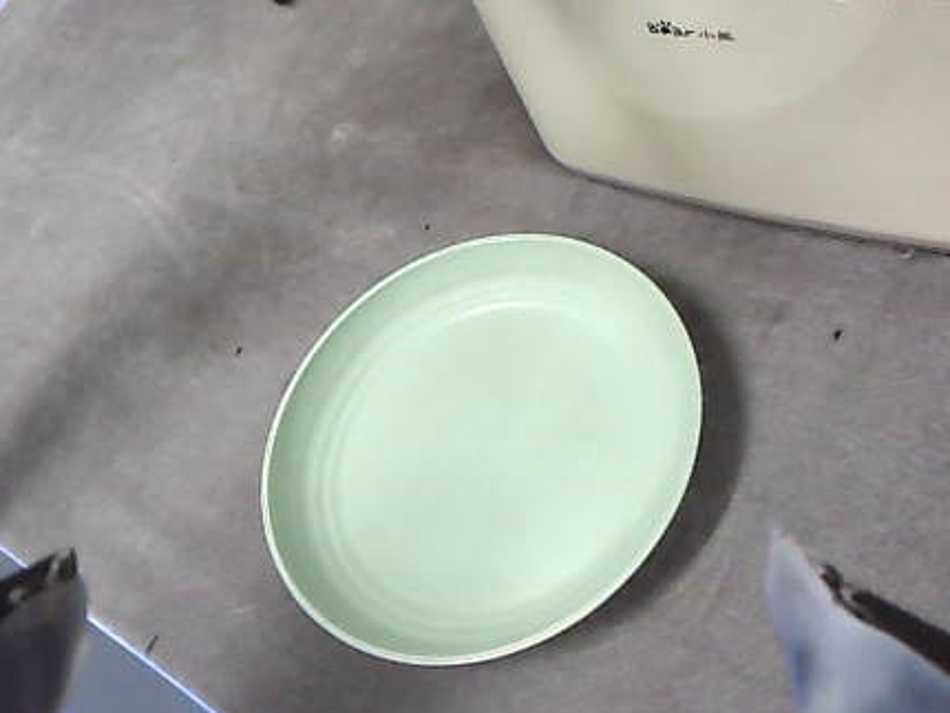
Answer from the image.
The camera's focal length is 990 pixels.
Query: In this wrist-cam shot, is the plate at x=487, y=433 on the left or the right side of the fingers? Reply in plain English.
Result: Going by the photo, right.
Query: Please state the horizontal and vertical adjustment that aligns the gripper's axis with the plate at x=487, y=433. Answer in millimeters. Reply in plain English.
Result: The in-plane displacement from the gripper axis to the plate at x=487, y=433 amounts to 22 mm to the right and 103 mm down.
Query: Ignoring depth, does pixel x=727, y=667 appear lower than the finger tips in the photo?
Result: Yes.
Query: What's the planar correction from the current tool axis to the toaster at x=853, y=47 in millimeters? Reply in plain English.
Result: 129 mm to the right and 58 mm up, then it's aligned.
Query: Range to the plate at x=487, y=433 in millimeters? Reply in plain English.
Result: About 431 mm from the camera.
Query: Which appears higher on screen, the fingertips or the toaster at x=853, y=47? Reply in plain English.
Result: The toaster at x=853, y=47 is higher in the shot.
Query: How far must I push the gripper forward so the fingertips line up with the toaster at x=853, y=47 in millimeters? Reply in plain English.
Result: The toaster at x=853, y=47: 210 mm.
